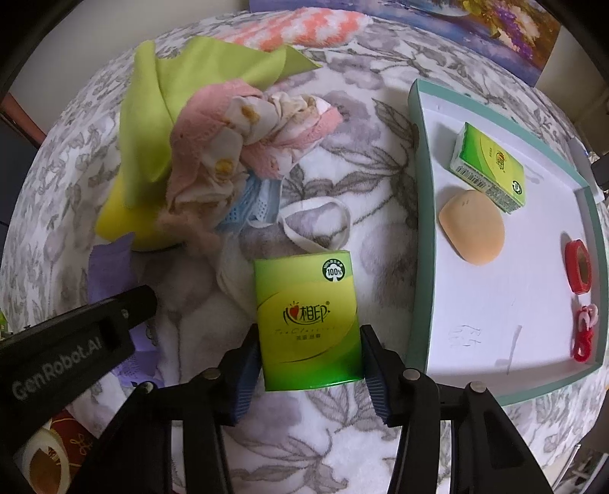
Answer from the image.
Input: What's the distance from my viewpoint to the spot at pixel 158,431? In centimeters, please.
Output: 5.1 centimeters or so.
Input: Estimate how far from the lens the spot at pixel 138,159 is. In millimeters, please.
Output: The depth is 85 millimeters.
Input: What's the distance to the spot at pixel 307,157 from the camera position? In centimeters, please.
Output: Close to 14.3 centimeters.
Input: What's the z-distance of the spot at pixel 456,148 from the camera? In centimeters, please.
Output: Close to 12.9 centimeters.
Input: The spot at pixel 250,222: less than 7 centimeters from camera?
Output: No
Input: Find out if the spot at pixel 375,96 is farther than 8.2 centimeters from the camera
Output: Yes
